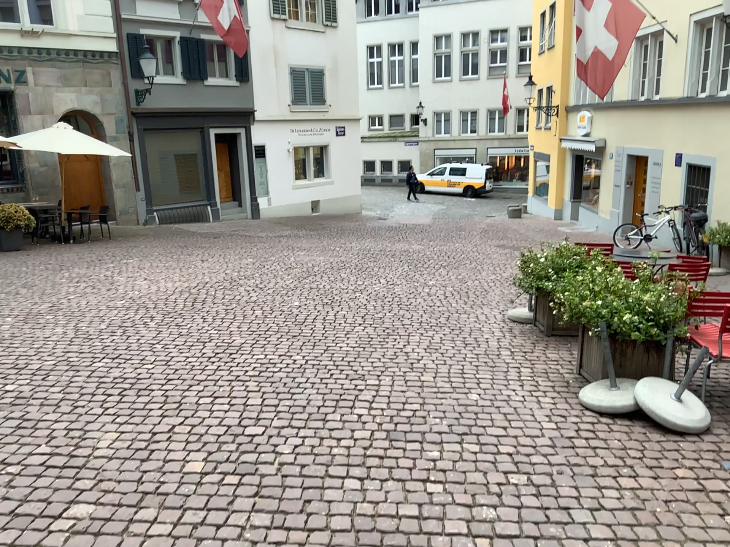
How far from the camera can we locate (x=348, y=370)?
4859 mm

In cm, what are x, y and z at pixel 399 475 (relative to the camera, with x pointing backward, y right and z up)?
(-312, 21, -104)

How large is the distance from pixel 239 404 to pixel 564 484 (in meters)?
2.11

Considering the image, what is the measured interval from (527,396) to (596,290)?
0.93 metres

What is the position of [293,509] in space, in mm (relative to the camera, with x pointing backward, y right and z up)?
(-2770, -298, -1080)

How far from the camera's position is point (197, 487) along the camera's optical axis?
2951 mm

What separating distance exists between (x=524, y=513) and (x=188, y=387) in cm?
258

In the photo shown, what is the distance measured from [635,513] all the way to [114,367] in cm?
387

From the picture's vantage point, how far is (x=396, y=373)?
4.82 metres

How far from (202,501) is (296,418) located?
43.5 inches

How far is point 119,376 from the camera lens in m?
4.65

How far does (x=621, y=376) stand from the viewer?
4289mm

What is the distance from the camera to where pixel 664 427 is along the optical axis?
3773 millimetres

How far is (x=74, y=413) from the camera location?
12.7 feet

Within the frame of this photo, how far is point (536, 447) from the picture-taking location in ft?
11.5

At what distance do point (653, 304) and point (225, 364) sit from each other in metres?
3.25

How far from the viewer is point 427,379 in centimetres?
470

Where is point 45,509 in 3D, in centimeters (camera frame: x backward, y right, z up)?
(-271, -140, -106)
